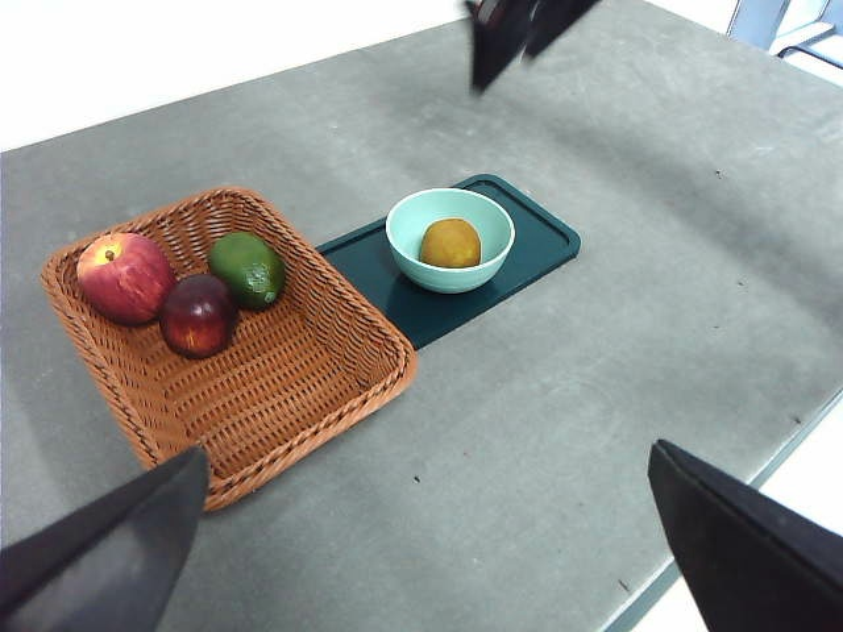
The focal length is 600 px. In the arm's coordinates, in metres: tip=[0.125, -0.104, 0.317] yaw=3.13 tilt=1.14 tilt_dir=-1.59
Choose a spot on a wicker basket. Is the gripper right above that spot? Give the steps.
Wicker basket: pixel (265, 382)
Where the gripper would land: below the image
Offset right in the image ≈ -0.134 m
Offset up in the image ≈ 0.244 m
Image right, in the arm's axes = (cos(yaw), sin(yaw)) = (cos(3.13), sin(3.13)) = (-1.000, 0.012)
Image up, in the arm's axes = (-sin(yaw), cos(yaw)) = (-0.012, -1.000)
Move = offset right · image right + offset up · image up = -0.134 · (-1.000, 0.012) + 0.244 · (-0.012, -1.000) = (0.131, -0.246) m
Target = tip + move = (0.125, -0.104) + (0.131, -0.246) = (0.256, -0.350) m
Distance to move = √(0.131² + (-0.246)²) = 0.279 m
Lined up (within 0.02 m)? 0.279 ≥ 0.02, so no
